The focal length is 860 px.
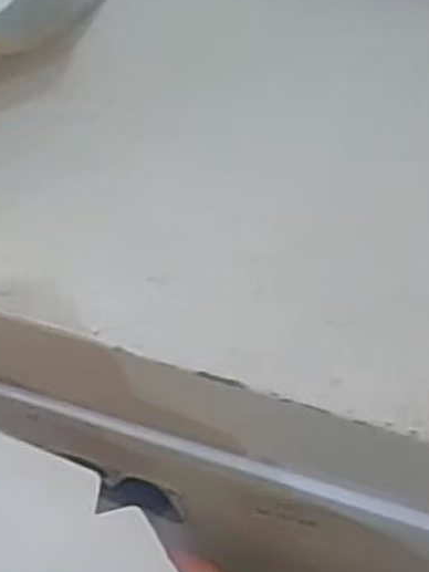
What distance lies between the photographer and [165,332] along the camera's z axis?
0.960 ft

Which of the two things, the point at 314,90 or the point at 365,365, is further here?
the point at 314,90

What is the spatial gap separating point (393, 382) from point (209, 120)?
13.0cm

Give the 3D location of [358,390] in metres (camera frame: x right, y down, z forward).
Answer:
(0.048, 0.035, 0.284)

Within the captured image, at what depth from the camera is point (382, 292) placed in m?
0.30

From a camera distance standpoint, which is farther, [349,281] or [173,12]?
[173,12]

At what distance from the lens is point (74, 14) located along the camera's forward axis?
0.36m

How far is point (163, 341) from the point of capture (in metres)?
0.29

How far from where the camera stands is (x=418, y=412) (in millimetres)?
281

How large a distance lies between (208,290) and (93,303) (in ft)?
0.13

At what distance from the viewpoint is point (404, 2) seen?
38.6cm

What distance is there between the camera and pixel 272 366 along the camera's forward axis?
28.8 cm

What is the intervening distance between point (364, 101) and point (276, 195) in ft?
0.20

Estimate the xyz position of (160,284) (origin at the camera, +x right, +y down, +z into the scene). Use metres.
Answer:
(-0.019, 0.000, 0.303)

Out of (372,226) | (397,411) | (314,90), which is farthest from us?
(314,90)

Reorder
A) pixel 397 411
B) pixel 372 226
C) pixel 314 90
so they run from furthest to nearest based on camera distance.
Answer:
pixel 314 90
pixel 372 226
pixel 397 411

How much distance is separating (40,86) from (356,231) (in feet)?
0.45

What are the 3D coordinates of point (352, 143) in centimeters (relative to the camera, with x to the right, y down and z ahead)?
(5.4, -5.5, 34.1)

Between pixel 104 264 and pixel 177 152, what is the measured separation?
58 millimetres

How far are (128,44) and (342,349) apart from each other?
0.16 m

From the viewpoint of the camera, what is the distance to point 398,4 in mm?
384

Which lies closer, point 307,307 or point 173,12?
point 307,307

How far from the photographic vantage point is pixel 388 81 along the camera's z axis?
0.36 metres
